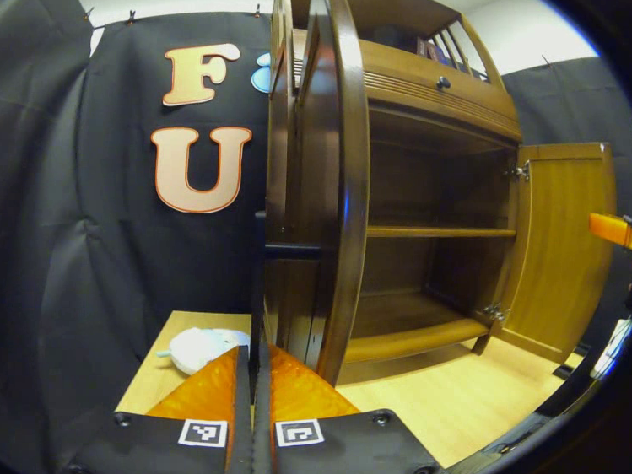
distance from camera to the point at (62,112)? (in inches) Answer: I'd estimate 17.8 inches.
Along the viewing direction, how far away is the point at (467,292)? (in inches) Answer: About 22.2 inches.
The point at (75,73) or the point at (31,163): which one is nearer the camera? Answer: The point at (31,163), it seems.
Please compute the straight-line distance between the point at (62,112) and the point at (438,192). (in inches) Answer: They're about 46.5 inches apart.
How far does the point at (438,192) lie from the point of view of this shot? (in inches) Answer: Roughly 29.1 inches.
